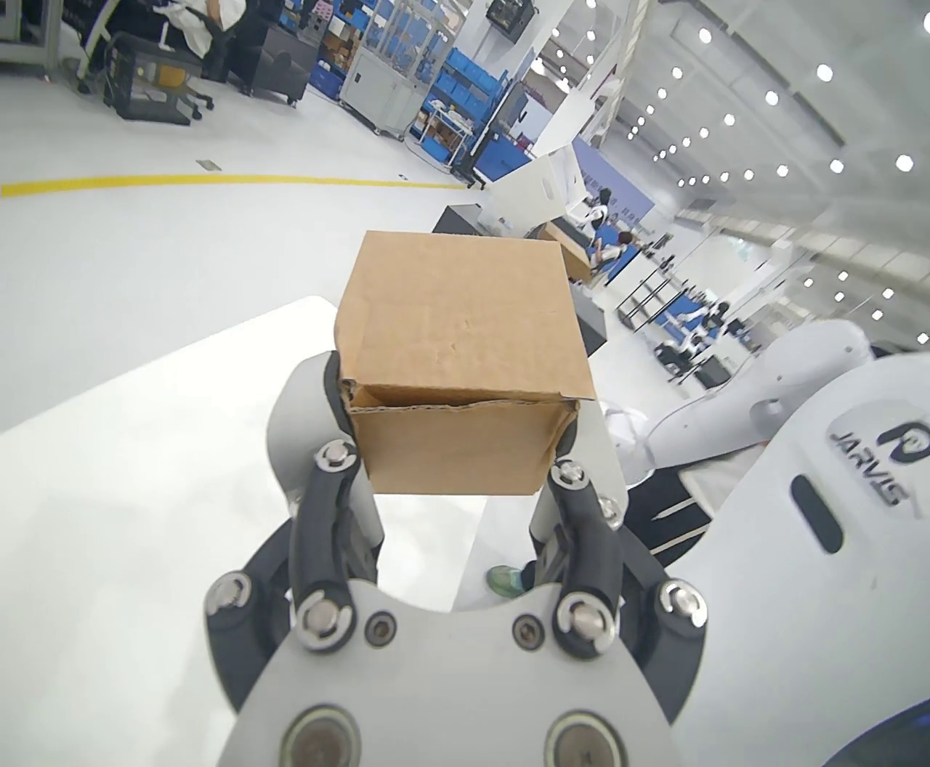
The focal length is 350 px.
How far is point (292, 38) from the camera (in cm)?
331.1
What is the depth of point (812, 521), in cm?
23.6
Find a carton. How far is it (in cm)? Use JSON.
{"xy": [459, 335], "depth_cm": 10.5}
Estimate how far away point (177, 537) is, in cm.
40.0
